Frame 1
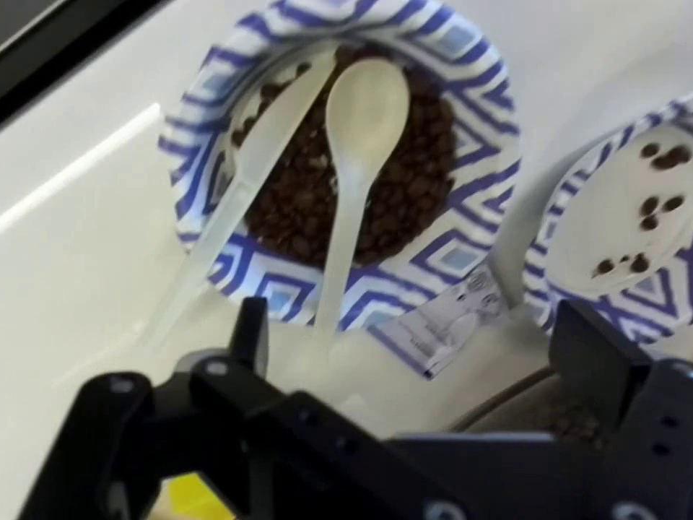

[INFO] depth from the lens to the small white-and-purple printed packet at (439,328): 31.6 centimeters.
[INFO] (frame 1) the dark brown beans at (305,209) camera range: 25.3 centimeters.
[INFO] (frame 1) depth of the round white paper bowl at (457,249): 25.3 centimeters.
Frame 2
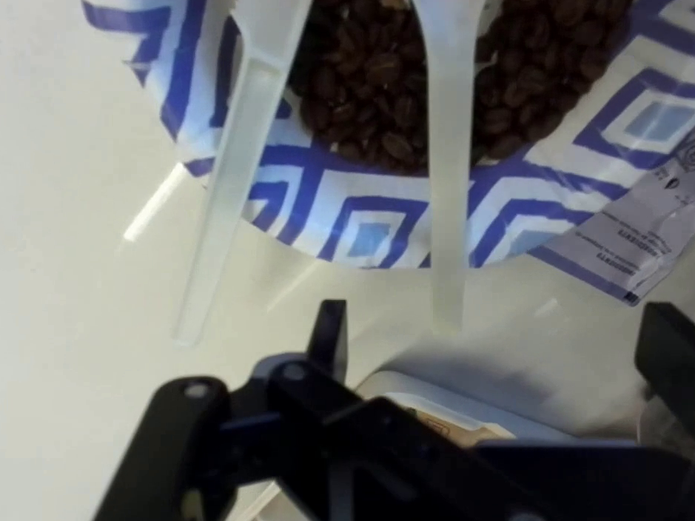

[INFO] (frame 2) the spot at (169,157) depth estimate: 18.4 centimeters.
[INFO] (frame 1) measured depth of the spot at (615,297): 33.0 centimeters.
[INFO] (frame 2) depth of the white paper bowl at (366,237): 16.5 centimeters.
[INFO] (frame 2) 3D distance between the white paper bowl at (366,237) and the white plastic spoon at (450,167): 3.4 centimeters.
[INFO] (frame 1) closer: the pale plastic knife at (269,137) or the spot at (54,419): The pale plastic knife at (269,137).
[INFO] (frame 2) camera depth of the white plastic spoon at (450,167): 14.8 centimeters.
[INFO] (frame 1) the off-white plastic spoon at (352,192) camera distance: 23.0 centimeters.
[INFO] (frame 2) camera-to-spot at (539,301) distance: 23.2 centimeters.
